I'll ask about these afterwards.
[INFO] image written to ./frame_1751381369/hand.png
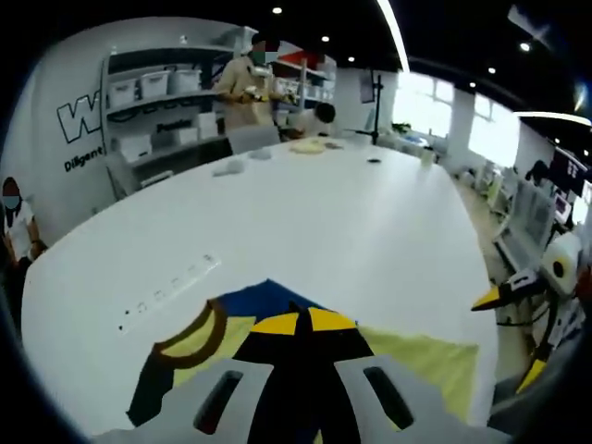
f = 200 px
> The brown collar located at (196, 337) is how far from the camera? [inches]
About 8.0 in.
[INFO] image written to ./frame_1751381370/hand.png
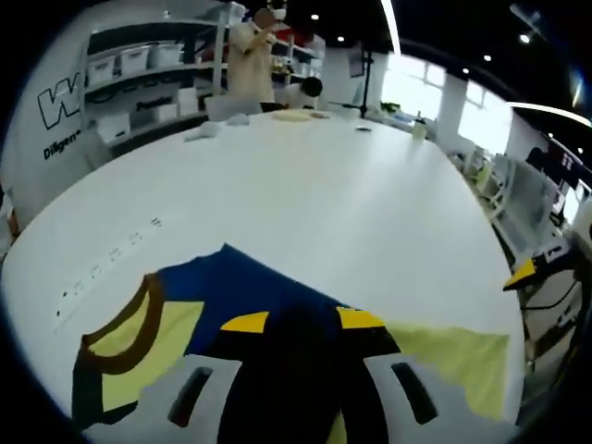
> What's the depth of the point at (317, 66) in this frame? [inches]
About 141.8 in.
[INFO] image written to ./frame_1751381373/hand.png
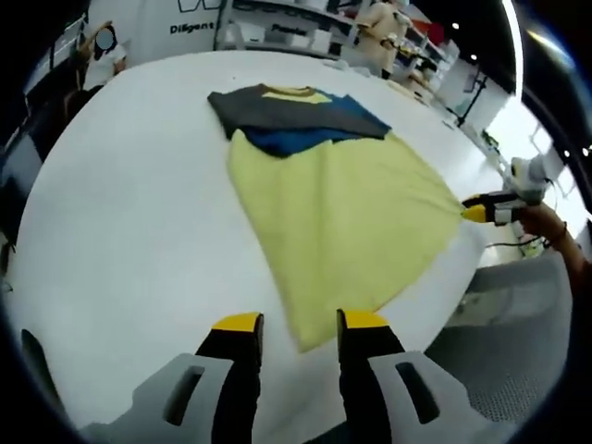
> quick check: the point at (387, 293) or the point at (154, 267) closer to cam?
The point at (154, 267).
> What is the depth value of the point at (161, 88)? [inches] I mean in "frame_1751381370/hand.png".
About 59.2 in.
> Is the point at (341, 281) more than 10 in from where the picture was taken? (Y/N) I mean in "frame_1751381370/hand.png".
N.
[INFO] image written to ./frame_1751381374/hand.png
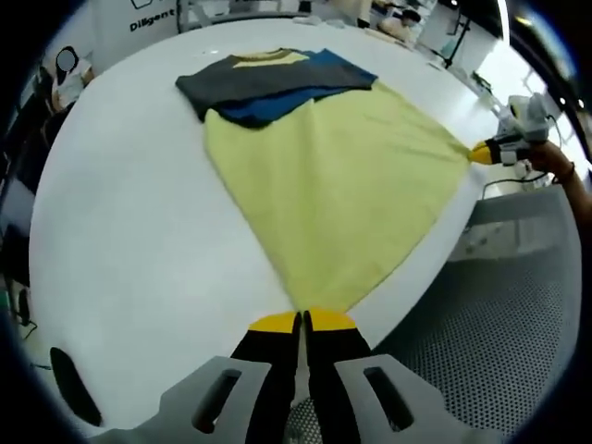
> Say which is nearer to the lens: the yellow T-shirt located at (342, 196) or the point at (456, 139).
The yellow T-shirt located at (342, 196).
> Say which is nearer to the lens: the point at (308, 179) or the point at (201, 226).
The point at (201, 226).
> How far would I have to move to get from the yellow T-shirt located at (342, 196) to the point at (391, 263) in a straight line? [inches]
About 2.7 in.
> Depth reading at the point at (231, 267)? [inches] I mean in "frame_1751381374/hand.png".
About 5.0 in.
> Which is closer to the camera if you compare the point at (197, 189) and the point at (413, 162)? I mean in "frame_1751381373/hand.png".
The point at (197, 189).
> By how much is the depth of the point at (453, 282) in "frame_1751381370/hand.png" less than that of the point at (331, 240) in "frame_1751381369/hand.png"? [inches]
8.8 in.
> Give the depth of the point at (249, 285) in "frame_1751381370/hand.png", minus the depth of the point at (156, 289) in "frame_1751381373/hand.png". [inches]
2.5 in.
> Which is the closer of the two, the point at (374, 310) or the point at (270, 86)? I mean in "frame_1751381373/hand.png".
The point at (374, 310).
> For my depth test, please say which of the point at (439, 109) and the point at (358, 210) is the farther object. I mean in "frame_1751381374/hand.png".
The point at (439, 109).
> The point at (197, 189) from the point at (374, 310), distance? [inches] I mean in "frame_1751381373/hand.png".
About 7.3 in.
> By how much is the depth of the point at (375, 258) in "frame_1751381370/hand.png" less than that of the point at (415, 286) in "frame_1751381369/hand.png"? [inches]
3.3 in.
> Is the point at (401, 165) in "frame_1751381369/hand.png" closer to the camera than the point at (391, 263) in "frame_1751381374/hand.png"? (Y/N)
N.
